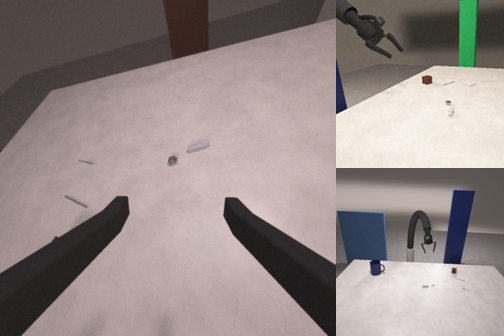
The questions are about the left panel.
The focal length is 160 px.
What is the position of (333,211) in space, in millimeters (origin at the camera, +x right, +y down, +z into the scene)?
(247, 65, 232)

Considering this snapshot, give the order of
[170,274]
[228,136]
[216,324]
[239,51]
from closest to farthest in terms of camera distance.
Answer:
[216,324] → [170,274] → [228,136] → [239,51]

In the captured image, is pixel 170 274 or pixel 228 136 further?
pixel 228 136

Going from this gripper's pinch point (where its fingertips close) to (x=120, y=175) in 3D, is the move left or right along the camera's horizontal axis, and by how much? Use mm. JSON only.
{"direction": "left", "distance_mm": 115}

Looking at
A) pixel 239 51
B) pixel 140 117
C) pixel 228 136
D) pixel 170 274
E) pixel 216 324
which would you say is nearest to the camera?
pixel 216 324

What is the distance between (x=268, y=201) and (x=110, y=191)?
305mm

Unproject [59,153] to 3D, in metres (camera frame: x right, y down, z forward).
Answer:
(-0.322, -0.042, 0.464)

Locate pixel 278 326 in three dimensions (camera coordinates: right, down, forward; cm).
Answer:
(12.7, 18.3, 18.1)

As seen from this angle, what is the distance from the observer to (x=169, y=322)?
7.98 inches

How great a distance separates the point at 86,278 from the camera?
0.25m

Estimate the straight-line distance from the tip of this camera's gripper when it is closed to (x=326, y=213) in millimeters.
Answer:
269

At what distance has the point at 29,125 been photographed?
612 millimetres

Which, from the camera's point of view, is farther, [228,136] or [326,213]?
[228,136]

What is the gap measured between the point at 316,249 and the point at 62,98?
92.3cm

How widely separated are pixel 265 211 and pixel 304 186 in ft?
0.27

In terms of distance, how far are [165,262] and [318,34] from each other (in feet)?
2.76

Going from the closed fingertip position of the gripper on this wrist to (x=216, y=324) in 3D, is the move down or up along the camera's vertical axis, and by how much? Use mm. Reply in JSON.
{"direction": "down", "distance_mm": 168}

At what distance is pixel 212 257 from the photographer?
0.763ft

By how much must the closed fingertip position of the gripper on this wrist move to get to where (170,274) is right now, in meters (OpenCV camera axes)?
(-0.002, 0.134, 0.131)

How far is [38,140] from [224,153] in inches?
23.84

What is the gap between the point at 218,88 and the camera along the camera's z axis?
0.48 metres

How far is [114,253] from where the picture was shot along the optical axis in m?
0.27

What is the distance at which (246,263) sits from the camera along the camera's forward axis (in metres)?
0.22

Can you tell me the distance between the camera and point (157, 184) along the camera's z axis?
328 mm

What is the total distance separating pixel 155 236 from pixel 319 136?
37.1 cm

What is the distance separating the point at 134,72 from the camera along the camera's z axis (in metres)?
0.68
